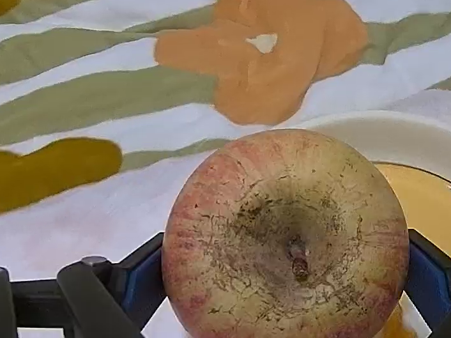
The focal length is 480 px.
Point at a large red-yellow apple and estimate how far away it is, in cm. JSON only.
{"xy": [287, 248], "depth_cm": 11.3}
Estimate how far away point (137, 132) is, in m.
0.53
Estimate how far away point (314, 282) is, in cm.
11.1
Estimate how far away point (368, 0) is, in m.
0.67
